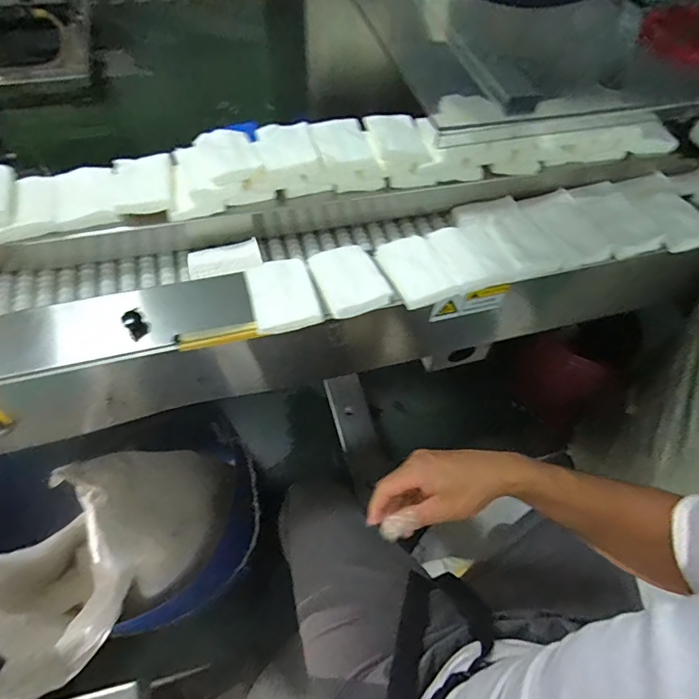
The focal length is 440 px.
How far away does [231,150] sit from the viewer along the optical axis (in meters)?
0.605

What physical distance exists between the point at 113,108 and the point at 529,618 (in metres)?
2.670

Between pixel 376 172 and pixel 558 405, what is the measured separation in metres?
0.872

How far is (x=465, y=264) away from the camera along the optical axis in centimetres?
55.0

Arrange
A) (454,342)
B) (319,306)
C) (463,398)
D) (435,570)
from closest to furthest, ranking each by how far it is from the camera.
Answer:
(319,306) → (435,570) → (454,342) → (463,398)

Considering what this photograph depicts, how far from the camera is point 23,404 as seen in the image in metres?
0.781

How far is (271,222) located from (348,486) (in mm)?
804

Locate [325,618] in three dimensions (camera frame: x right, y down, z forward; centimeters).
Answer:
(-3.2, 36.3, 59.0)

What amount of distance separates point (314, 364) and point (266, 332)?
2.524 ft

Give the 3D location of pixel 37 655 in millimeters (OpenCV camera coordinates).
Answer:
(-472, 462, 660)

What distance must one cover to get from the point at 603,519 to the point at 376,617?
1.049ft

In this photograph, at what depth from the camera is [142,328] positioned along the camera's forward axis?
0.498m

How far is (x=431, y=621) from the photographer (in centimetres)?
56.7

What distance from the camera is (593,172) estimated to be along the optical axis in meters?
0.730

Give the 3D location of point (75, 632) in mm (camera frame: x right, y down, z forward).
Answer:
(-382, 394, 610)

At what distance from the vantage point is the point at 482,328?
1.163m

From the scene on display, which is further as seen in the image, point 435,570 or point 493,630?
point 435,570

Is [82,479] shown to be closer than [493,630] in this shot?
No

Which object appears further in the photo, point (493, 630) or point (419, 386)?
point (419, 386)

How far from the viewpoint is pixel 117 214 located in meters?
0.576

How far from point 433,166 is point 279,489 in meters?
0.947

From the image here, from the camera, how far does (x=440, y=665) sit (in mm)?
509

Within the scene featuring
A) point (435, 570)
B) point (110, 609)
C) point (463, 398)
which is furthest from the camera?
point (463, 398)
